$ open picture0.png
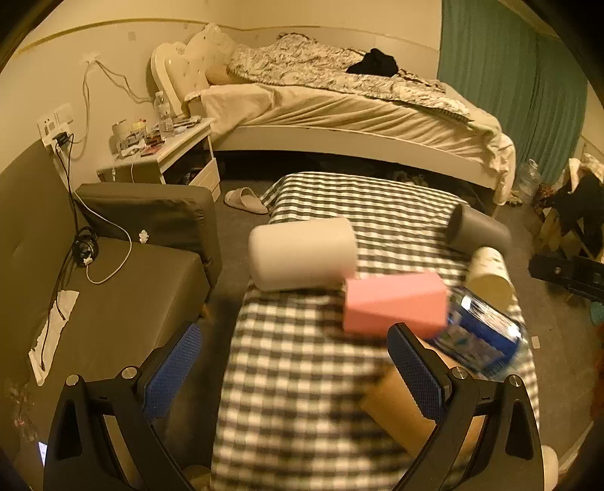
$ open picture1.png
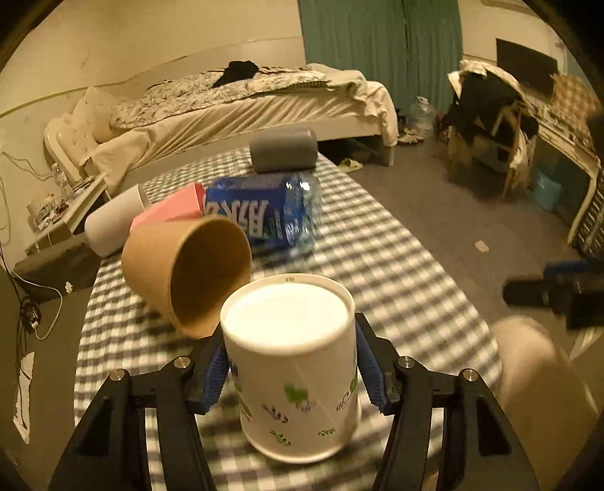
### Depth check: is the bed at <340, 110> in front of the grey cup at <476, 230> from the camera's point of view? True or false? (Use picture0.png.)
false

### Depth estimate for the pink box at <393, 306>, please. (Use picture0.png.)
about 18.2cm

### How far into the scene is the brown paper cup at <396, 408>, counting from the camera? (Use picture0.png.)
about 12.0cm

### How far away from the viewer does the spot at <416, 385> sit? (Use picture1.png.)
about 6.0cm

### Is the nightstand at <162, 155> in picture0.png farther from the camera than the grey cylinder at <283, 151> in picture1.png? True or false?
true

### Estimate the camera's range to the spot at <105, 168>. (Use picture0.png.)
about 66.1cm

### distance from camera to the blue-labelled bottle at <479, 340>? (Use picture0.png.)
about 14.9cm

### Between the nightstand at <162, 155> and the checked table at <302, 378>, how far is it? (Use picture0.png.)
about 80.4cm

